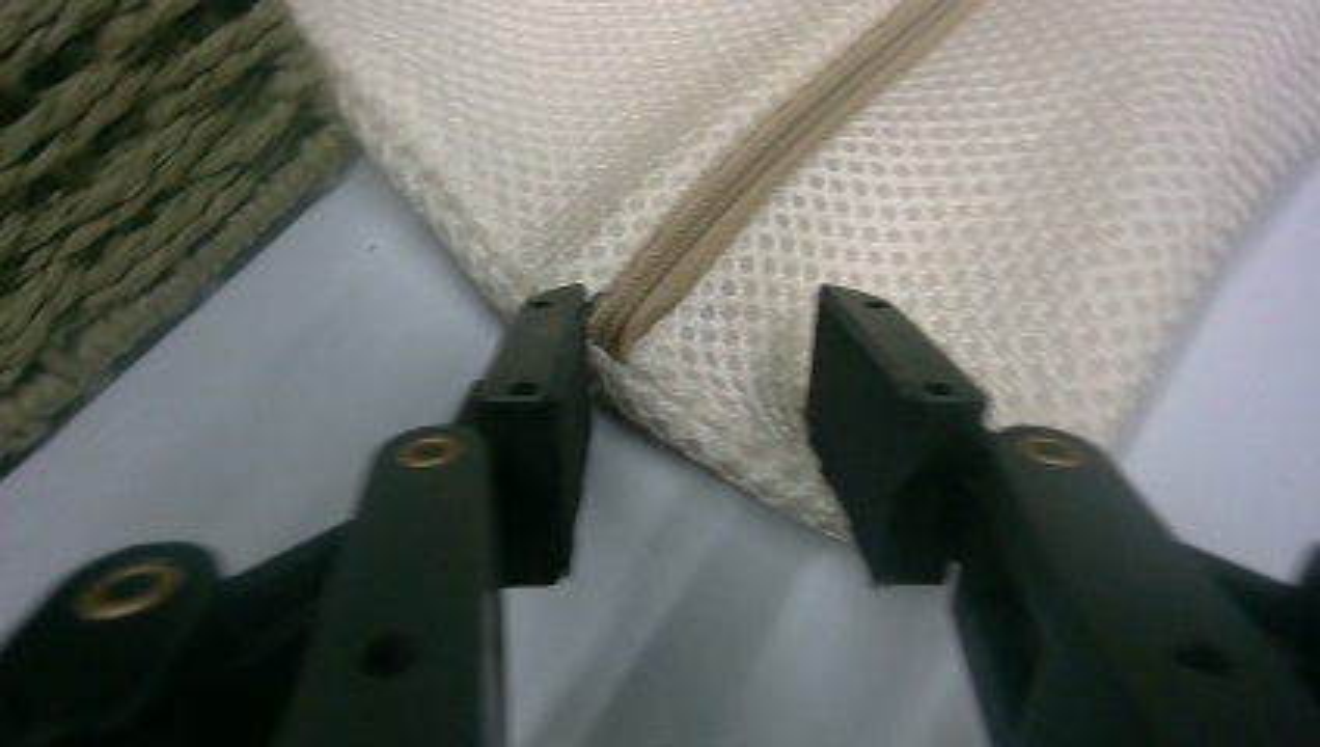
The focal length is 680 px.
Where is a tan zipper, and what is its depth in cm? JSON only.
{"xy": [748, 172], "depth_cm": 10.9}
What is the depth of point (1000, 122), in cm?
11.6
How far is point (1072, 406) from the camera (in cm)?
9.9
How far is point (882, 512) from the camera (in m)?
0.073
